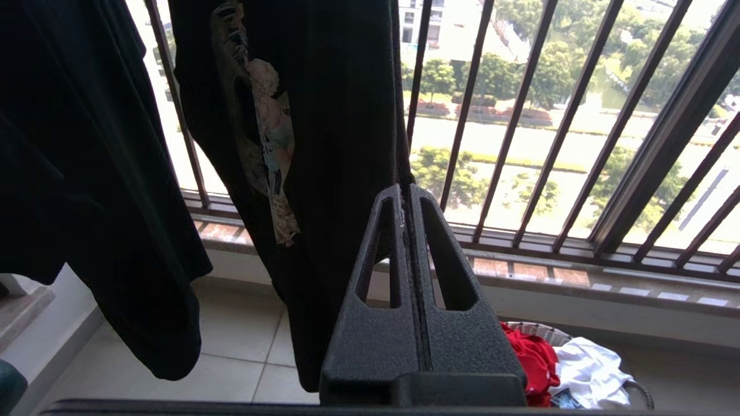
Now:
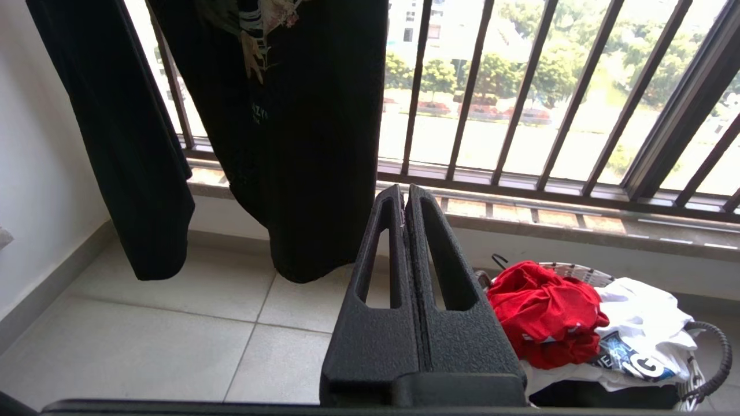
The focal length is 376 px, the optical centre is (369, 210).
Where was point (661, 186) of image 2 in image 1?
[624, 240]
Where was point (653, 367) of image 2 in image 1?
out of view
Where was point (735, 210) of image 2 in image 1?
[685, 265]
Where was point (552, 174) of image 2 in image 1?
[528, 228]
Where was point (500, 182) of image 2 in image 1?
[481, 239]
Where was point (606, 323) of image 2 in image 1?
[557, 384]
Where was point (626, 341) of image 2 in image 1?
[575, 396]
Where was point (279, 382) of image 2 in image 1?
out of view
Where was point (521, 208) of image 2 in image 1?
[499, 261]
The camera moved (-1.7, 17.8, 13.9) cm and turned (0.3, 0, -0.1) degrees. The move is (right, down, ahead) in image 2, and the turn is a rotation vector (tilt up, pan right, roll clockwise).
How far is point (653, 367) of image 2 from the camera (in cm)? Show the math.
In image 1: out of view, so can't triangulate
Depth: about 63.8 cm
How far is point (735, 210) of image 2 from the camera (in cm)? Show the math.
In image 1: (685, 265)
Lens distortion: small
Without the rotation = (685, 265) rotated by (-0.3, 0, 0.1) degrees = (685, 268)
Shift in y = 268 - 210 = 58 px
Pixels from centre = 268 - 210 = 58 px
Depth = (focal length * move down - pixels from centre * move ahead) / shift = (376 * 17.8 - 58 * 13.9) / 58 = (6692.8 - 806.2) / 58 = 5886.6 / 58 = 101.5 cm
